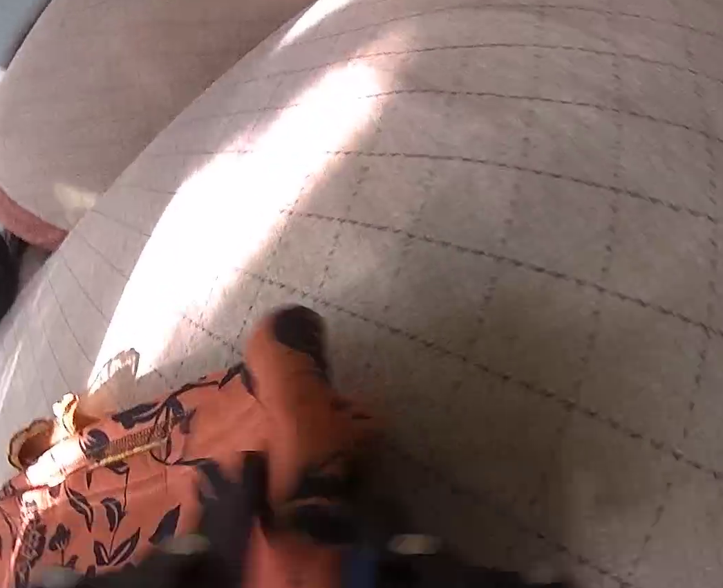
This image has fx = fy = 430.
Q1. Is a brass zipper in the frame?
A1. yes

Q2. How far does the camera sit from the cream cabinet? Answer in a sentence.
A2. I can't tell, because I don't see any cream cabinet.

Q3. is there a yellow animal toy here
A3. no

